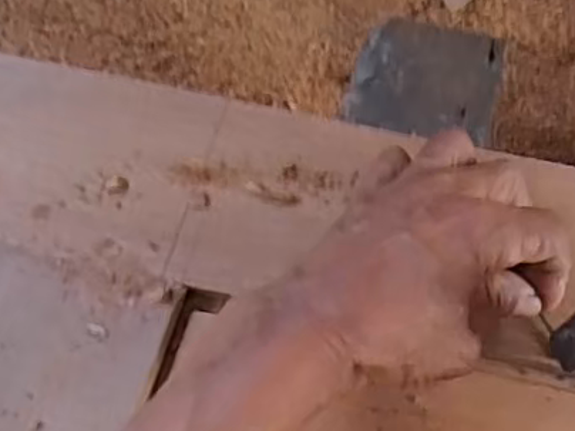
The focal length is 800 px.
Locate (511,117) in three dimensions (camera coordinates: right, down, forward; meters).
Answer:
(0.165, -0.072, 0.575)

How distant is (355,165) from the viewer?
1.347 ft

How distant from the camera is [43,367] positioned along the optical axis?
388mm

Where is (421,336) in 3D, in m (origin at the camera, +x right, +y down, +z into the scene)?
(0.052, 0.046, 0.308)

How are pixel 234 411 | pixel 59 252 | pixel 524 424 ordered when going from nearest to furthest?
1. pixel 234 411
2. pixel 524 424
3. pixel 59 252

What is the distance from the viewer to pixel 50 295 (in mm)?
402

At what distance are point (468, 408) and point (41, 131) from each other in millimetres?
259

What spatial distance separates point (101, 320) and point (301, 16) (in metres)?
0.312

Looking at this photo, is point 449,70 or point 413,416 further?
point 449,70

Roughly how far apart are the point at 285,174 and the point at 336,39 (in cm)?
22.5

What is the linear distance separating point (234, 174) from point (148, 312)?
3.12 inches

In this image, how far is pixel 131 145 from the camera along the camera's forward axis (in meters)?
0.433

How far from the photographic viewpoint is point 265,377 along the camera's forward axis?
0.946 feet

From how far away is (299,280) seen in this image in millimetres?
316

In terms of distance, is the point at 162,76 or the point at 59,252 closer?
the point at 59,252

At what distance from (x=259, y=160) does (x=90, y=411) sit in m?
0.141

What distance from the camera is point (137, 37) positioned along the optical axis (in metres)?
0.643

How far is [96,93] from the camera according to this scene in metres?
0.447

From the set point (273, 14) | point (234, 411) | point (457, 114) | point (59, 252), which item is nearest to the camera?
point (234, 411)

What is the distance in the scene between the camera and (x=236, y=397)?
285 mm

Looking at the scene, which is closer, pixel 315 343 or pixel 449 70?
pixel 315 343

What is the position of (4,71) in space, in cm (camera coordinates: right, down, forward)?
(-15.0, -7.8, 45.8)

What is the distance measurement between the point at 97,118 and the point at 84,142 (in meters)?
0.015
